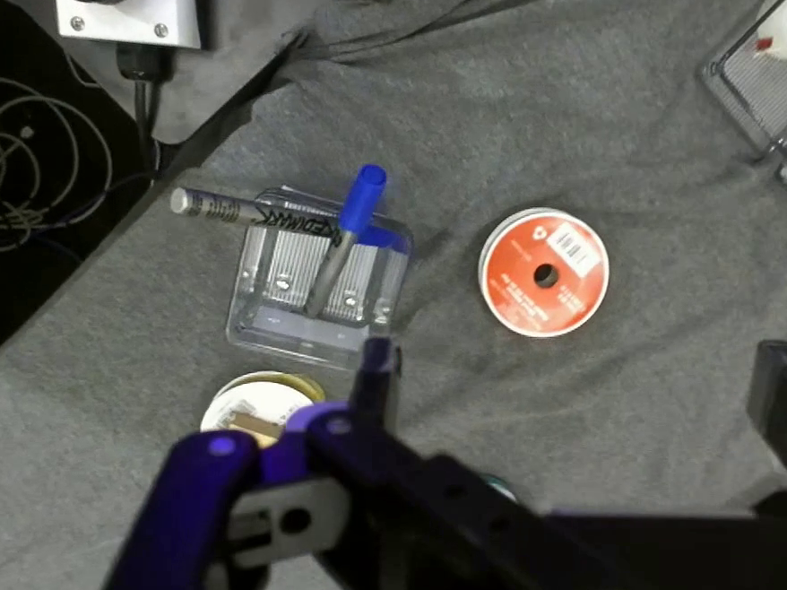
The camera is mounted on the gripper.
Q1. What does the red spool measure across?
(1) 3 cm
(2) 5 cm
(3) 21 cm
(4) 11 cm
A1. 4

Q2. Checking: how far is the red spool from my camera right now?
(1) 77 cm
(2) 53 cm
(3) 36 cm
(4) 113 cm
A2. 2

